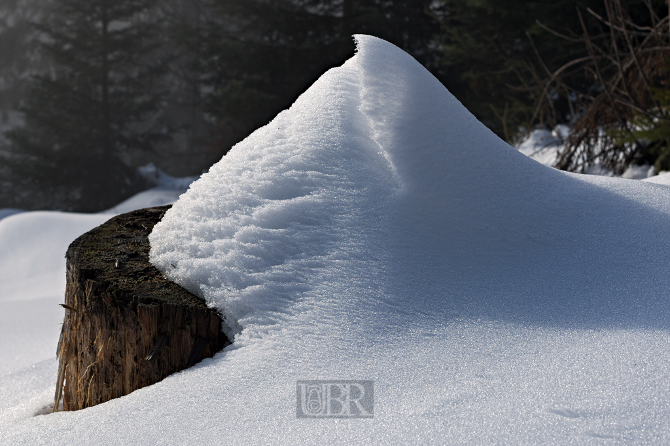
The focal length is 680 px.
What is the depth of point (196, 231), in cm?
136.0
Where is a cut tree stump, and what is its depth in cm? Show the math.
Position in the image: (126, 316)
Edges: (116, 397), (140, 210)
Span in the image = √((140 − 116)² + (397 − 210)²) = 189 px
True span ≈ 36.0 cm
Depth = focal length × true span ÷ span in the image = 680 × 36.0 ÷ 189 = 129.5 cm
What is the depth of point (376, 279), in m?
1.24
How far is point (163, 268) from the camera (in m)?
1.37
